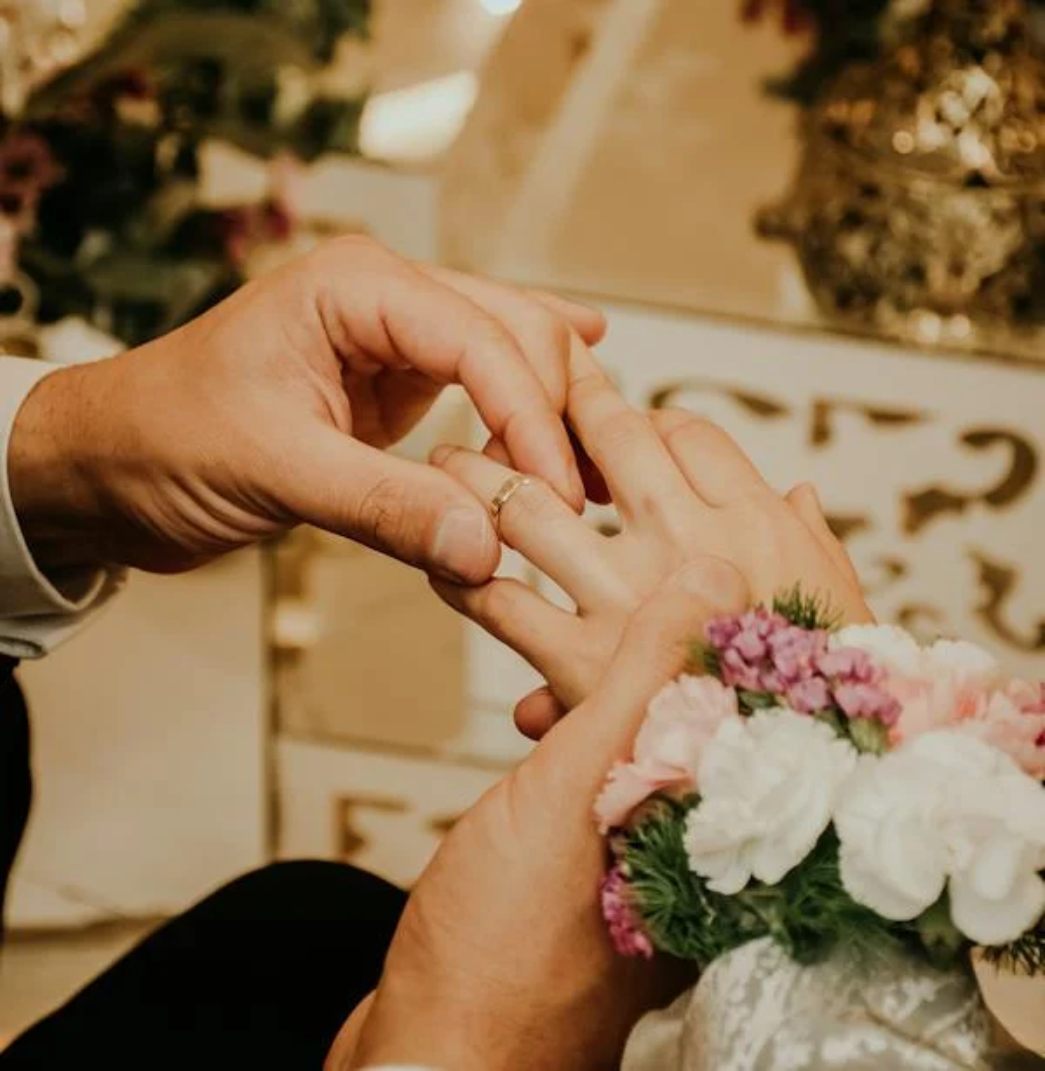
Prompt: How far apart are the white carnation at (763, 798) and the pink carnation at (666, 747) in real space, point to point, in m? Use a full sentence.
Response: Between the white carnation at (763, 798) and the pink carnation at (666, 747), the distance is 0.038 m.

Prompt: Find the distance between the pink carnation at (666, 747) and the camera. In m, please. Use a full sentence.
Response: From the viewpoint of this photo, the pink carnation at (666, 747) is 0.579 m away.

Prompt: what is distance of the white carnation at (763, 798) to the camera
In m, please. Use a full sentence.
Response: The distance between the lens and the white carnation at (763, 798) is 0.552 m.

Prompt: What's the difference between how far the spot at (316, 349) is and how far the spot at (925, 695) is from the camera, in m? Use a full sentence.
Response: The camera's distance to the spot at (316, 349) is greater than its distance to the spot at (925, 695) by 0.156 m.

Prompt: More than 0.32 m between the camera and the spot at (166, 507)?
Response: Yes.

Prompt: depth of the spot at (815, 573)
In m, please. Use a full sentence.
Response: The distance from the camera to the spot at (815, 573) is 0.716 m.

